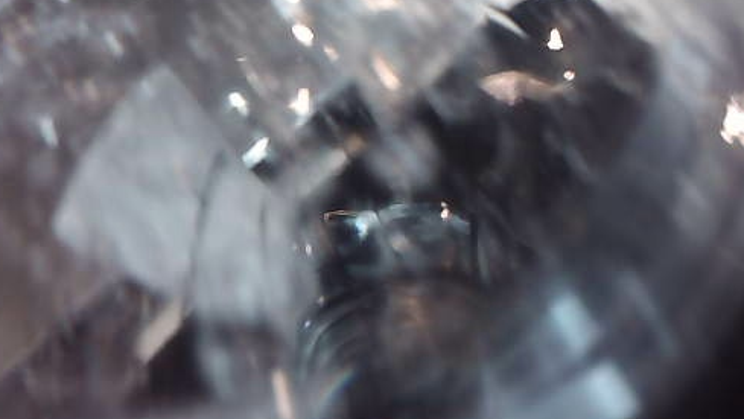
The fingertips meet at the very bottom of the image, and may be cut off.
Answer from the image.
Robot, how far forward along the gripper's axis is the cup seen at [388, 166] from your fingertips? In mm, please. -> 103 millimeters
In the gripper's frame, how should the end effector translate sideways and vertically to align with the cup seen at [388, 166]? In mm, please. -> left 4 millimeters / down 26 millimeters
